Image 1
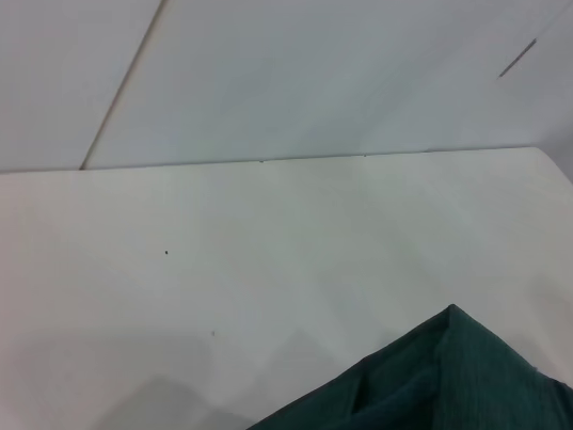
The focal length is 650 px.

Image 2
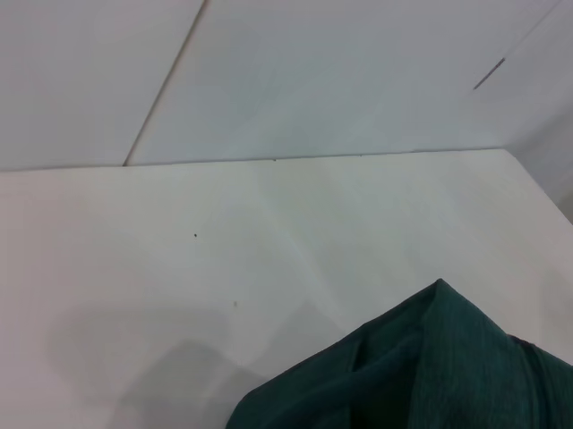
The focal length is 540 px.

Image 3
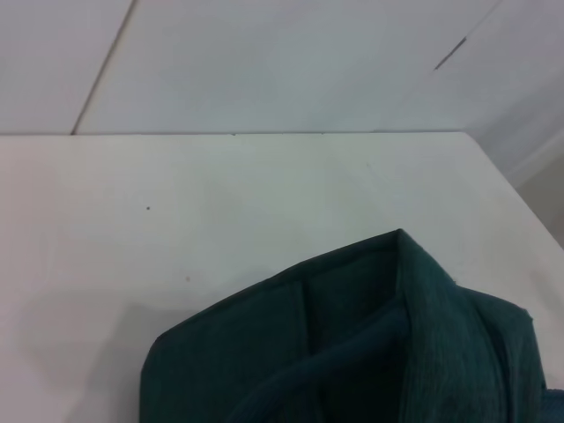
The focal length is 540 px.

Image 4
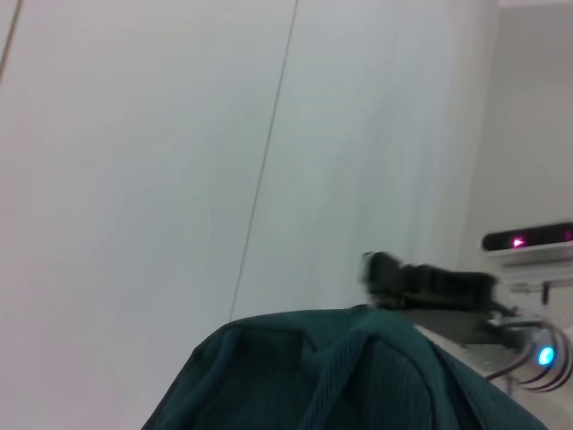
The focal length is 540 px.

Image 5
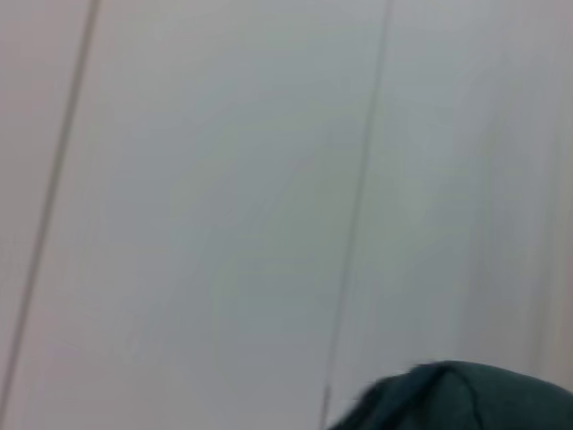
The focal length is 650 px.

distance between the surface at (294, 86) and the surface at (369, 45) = 5.8 inches.
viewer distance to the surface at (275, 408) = 26.2 inches.
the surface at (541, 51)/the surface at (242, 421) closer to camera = The surface at (242, 421).
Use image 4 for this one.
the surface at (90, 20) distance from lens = 19.7 inches.
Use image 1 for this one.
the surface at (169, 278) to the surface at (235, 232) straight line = 2.8 inches.
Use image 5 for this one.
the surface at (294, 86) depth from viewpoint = 26.1 inches.
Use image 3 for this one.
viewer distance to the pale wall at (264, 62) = 16.4 inches.
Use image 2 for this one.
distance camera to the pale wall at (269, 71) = 15.3 inches.
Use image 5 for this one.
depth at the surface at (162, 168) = 21.2 inches.
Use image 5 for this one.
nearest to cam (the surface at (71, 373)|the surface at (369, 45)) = The surface at (71, 373).
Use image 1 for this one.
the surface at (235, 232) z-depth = 17.3 inches.
